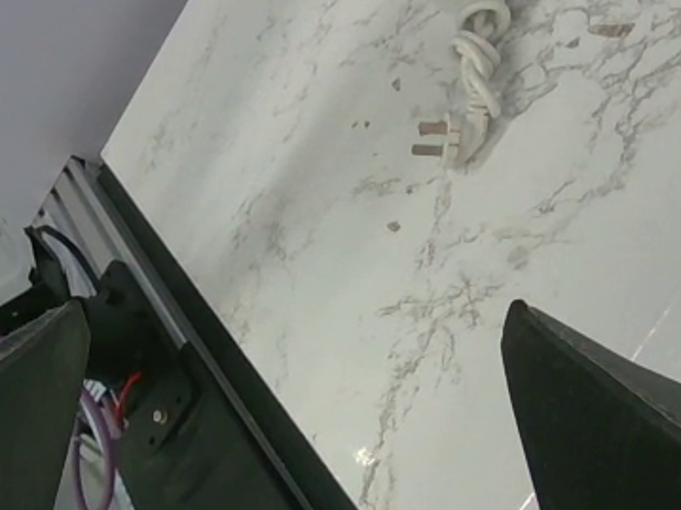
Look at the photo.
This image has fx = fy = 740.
From this vantage point, how far off is pixel (482, 272)?
1. 137 mm 2. 417 mm 3. 239 mm 4. 726 mm
2
I need to know which of pixel (234, 158) and pixel (666, 91) is farther from the camera.
1. pixel (234, 158) 2. pixel (666, 91)
1
How far apart, point to point, are pixel (234, 65) and pixel (234, 158)?
1. 55 mm 2. 99 mm
2
Determine whether pixel (234, 65) is positioned farther from the camera than pixel (31, 287).
1. Yes 2. No
1
Which object has the greater depth, pixel (158, 114) or pixel (338, 135)?
1. pixel (158, 114) 2. pixel (338, 135)
1
